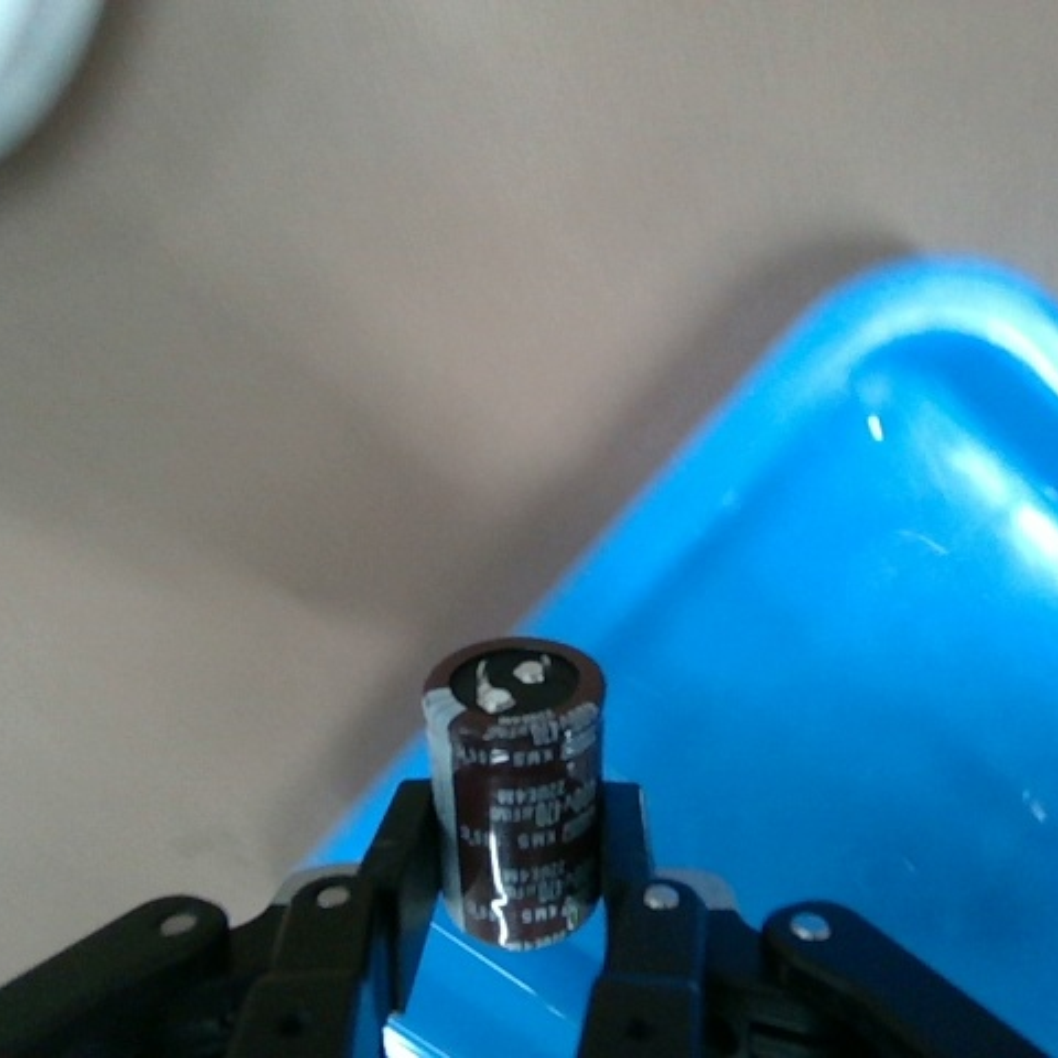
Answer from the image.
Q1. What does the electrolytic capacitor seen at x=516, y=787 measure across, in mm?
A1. 27 mm

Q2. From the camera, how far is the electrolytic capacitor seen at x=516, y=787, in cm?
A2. 13.5 cm

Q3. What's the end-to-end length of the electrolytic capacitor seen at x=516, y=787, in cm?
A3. 5.3 cm

